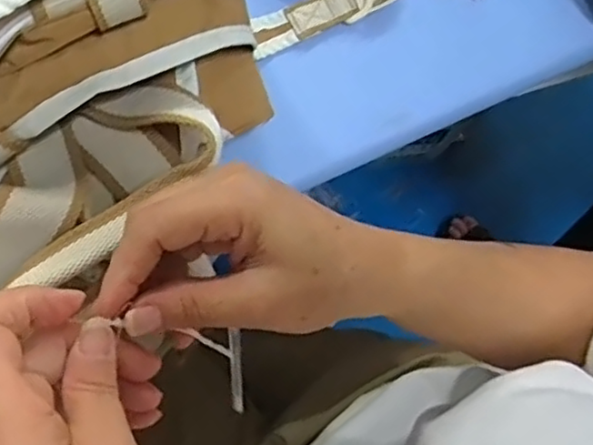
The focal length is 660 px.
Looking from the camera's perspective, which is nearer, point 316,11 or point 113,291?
point 113,291

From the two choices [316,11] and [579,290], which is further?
[316,11]

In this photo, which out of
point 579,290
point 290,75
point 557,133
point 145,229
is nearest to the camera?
point 145,229

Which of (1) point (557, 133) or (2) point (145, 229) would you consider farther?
(1) point (557, 133)

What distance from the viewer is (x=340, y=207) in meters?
1.186

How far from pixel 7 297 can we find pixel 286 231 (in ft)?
0.345

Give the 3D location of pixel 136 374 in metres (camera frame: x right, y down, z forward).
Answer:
(-0.064, 0.060, 0.262)

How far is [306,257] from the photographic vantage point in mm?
261

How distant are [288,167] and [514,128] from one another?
0.852 meters

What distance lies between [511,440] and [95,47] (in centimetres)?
24.6

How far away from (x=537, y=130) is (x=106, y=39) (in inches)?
40.34

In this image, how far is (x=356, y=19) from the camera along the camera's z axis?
50.0 centimetres

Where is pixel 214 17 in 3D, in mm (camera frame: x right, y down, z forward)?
(-46, -113, 357)

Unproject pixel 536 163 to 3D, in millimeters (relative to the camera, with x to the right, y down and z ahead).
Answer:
(430, -112, 1284)

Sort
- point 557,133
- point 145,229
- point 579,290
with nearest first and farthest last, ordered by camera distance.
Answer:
point 145,229 → point 579,290 → point 557,133

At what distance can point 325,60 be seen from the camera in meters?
0.488

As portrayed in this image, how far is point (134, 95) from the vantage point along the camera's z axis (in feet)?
1.101

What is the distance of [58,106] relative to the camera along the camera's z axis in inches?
11.84

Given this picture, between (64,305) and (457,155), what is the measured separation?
115.5cm

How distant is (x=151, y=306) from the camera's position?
253 millimetres

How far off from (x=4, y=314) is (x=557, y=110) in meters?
1.080

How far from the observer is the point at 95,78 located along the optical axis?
0.304m

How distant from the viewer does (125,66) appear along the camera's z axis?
307 millimetres
